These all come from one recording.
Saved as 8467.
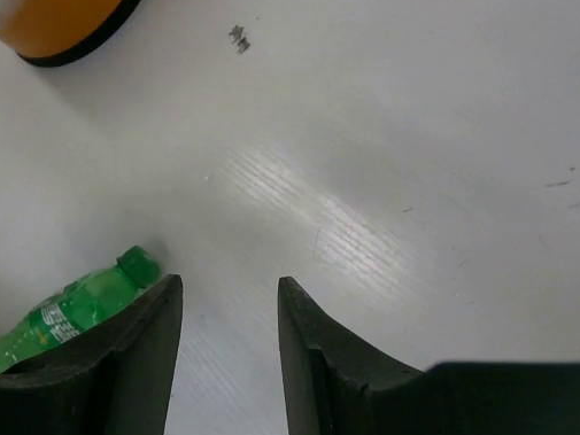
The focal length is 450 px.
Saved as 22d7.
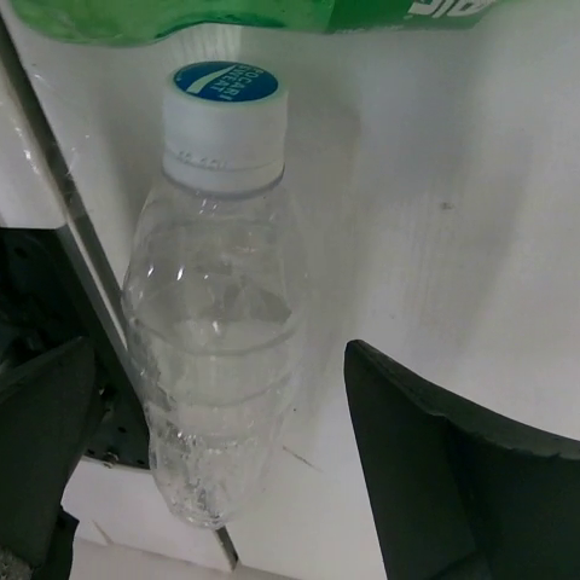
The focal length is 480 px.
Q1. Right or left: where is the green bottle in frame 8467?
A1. Left.

